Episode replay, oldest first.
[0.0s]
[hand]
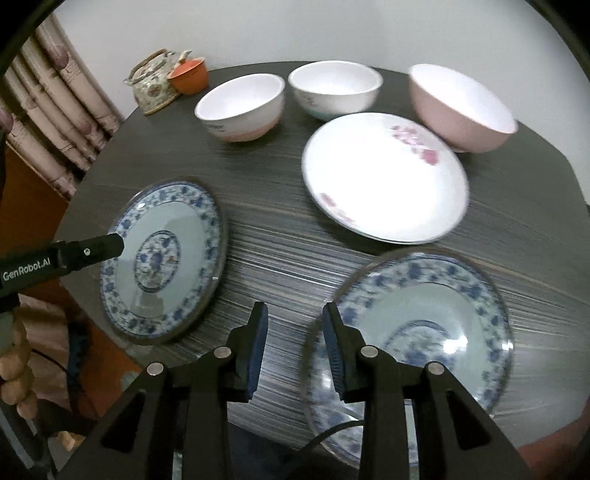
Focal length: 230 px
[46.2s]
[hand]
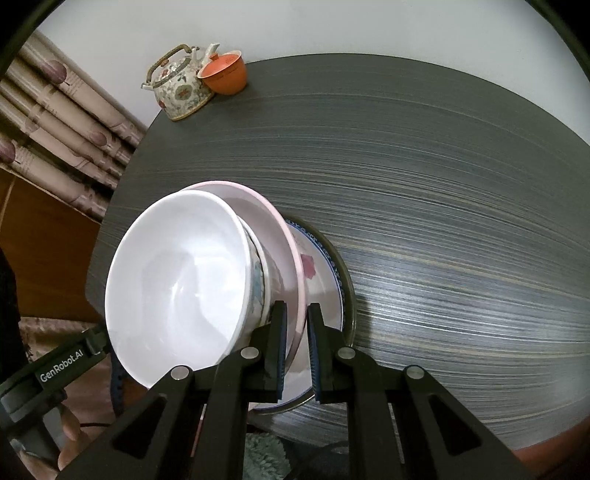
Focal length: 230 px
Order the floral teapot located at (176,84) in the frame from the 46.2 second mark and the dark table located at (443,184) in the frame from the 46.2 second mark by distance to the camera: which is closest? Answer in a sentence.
I'd say the dark table.
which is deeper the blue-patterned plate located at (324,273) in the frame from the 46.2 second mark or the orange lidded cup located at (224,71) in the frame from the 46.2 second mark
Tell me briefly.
Probably the orange lidded cup.
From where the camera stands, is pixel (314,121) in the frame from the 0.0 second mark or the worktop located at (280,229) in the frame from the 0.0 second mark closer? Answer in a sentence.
The worktop located at (280,229) in the frame from the 0.0 second mark is closest.
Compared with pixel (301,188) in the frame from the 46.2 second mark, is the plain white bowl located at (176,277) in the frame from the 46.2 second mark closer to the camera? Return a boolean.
True
